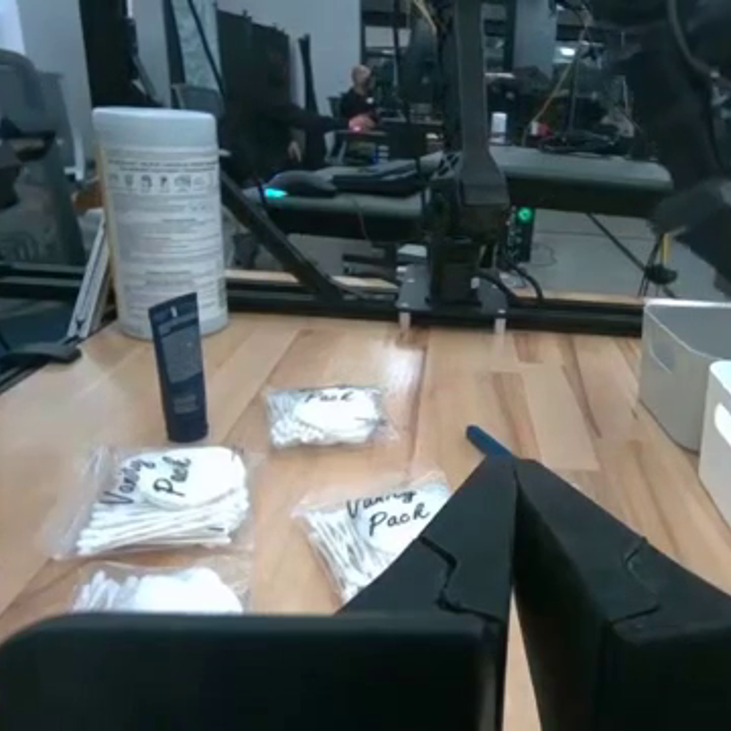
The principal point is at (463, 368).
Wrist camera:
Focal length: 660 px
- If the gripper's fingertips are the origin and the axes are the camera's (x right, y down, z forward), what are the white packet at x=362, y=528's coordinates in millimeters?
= (-62, 67, 244)
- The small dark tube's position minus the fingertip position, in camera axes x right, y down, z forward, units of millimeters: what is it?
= (-199, -49, 329)
